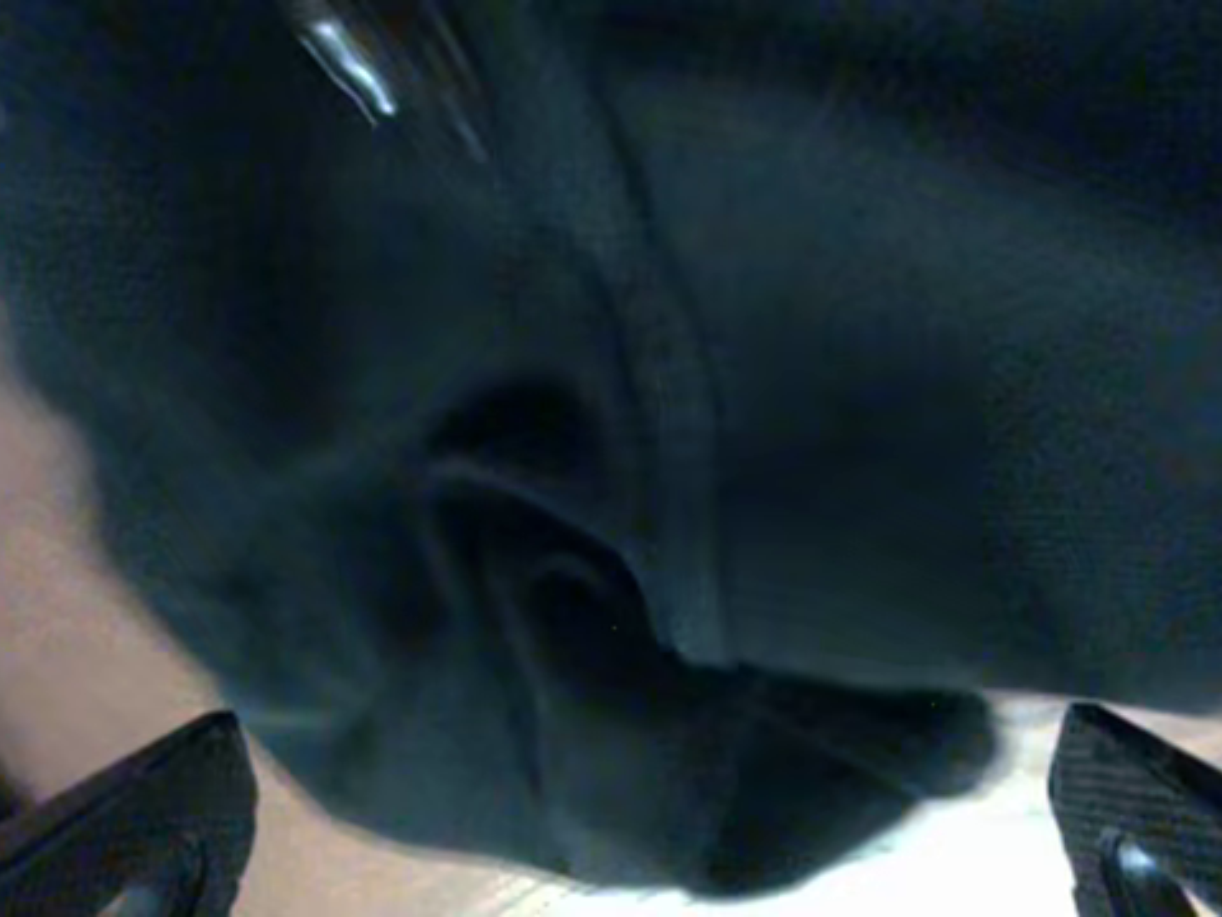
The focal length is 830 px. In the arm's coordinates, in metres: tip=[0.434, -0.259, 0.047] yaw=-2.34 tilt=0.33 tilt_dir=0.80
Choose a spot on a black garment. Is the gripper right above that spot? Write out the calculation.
Black garment: pixel (851, 370)
Where the gripper would land: (749, 542)
Gap right in the picture ~ 0.013 m
Gap up in the picture ~ 0.031 m
Picture right, in the arm's axes = (cos(yaw), sin(yaw)) = (cos(-2.34), sin(-2.34)) = (-0.696, -0.718)
Picture up, in the arm's axes = (-sin(yaw), cos(yaw)) = (0.718, -0.696)
Move = gap right * picture right + gap up * picture up = 0.013 * (-0.696, -0.718) + 0.031 * (0.718, -0.696) = (0.013, -0.031) m
Target = tip + move = (0.434, -0.259) + (0.013, -0.031) = (0.447, -0.290) m
Distance to move = sqrt(0.013**2 + (-0.031)**2) = 0.034 m
Lined up (within 0.02 m)? 0.034 >= 0.02, so no
